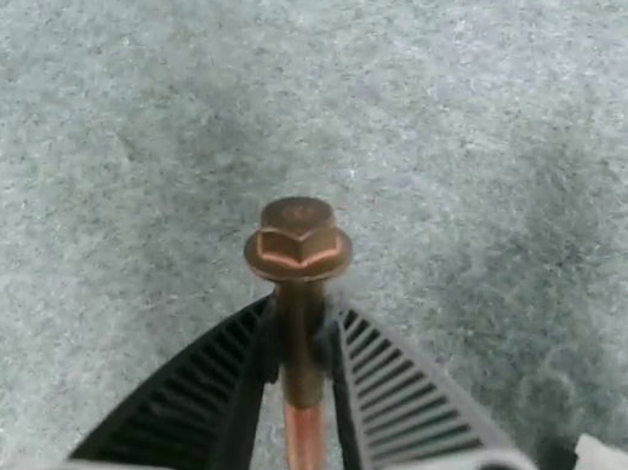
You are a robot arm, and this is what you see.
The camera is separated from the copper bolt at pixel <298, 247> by 11.5 cm.
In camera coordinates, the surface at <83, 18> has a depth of 31.9 cm.
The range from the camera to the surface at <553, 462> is 23.1 cm.
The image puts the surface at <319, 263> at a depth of 11.7 cm.
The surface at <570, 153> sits 27.4 cm from the camera.
